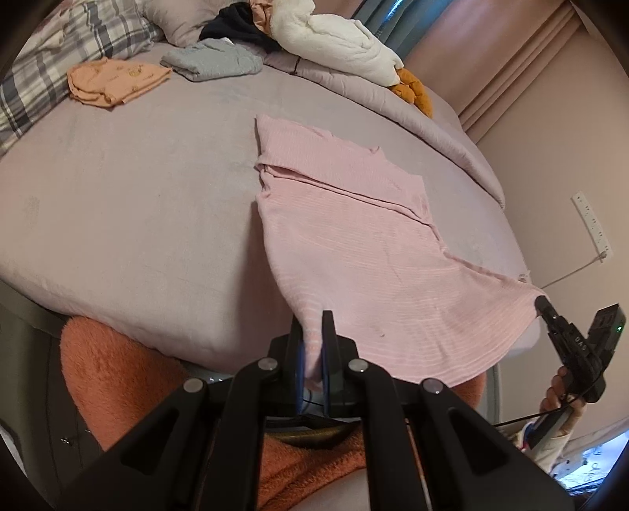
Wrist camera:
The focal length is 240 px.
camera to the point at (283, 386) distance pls Close to 69 mm.
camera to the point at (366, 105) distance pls Close to 665 mm.
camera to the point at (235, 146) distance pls Close to 333 mm.
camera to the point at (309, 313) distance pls Close to 110 mm.
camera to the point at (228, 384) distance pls Close to 71 mm.
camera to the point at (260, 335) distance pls Close to 221 mm.
